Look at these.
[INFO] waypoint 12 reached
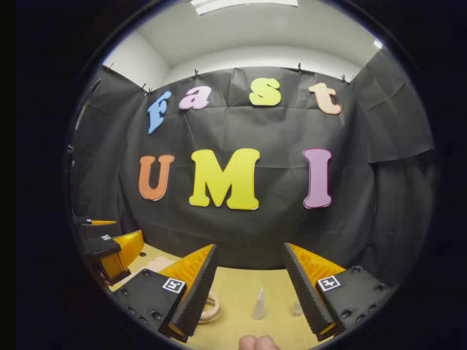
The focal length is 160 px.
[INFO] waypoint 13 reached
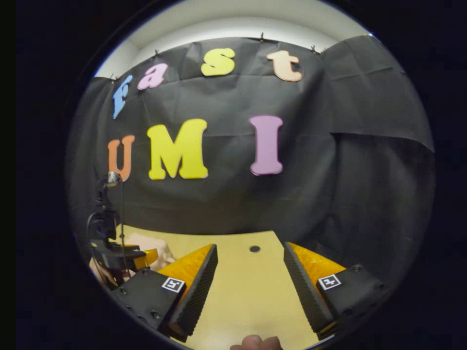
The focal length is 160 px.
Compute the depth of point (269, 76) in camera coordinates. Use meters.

Depth: 0.698 metres.

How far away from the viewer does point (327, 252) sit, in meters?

0.834 metres from the camera.

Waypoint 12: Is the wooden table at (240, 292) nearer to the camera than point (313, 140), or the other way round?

The wooden table at (240, 292) sits closer.

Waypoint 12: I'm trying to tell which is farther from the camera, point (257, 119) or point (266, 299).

That's point (257, 119).

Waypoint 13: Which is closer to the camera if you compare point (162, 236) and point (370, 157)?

Point (370, 157) is closer to the camera.

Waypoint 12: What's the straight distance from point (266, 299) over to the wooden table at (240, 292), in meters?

Just about 0.126 metres.

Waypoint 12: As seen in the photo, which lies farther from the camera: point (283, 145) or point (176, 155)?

I'd go with point (176, 155).

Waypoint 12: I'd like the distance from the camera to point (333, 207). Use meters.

Approximately 0.671 metres.

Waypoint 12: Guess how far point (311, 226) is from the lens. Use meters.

0.675 metres or so.

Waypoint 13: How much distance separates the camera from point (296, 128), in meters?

That's 0.764 metres.

